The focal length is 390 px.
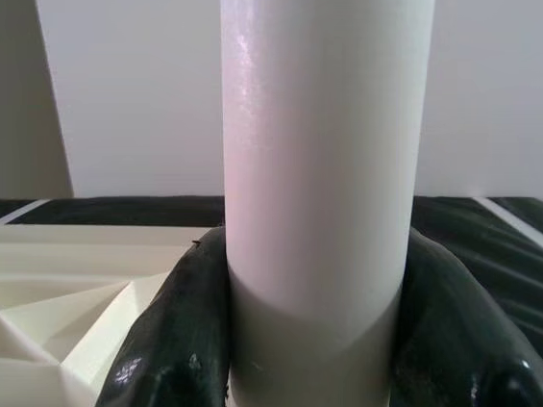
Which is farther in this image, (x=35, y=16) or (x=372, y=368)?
(x=35, y=16)

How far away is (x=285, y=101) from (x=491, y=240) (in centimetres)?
50.2

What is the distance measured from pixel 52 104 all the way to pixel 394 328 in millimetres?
667

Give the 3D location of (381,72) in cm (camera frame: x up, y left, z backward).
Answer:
(1.9, -1.6, -5.8)

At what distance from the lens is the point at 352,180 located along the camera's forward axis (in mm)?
60

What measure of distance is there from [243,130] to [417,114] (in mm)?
29

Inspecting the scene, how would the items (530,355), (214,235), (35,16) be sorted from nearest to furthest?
(530,355) < (214,235) < (35,16)

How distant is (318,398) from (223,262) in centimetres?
3.0

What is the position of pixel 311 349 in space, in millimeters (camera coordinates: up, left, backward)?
(-25, -7, -66)

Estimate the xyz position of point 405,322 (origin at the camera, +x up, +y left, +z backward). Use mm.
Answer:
(-21, -24, -68)

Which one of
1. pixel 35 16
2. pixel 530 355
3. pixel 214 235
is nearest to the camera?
pixel 530 355

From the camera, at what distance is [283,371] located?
69 millimetres

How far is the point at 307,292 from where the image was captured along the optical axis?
0.063 m

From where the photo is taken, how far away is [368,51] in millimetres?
57

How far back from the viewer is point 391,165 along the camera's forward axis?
0.062m

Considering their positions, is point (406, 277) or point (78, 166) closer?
point (406, 277)

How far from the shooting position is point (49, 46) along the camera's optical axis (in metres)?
0.579

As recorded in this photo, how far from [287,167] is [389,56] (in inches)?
0.88

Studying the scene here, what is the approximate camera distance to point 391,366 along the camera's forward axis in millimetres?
72

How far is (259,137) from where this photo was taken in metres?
0.062

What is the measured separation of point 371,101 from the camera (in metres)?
0.058

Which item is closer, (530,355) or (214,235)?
(530,355)
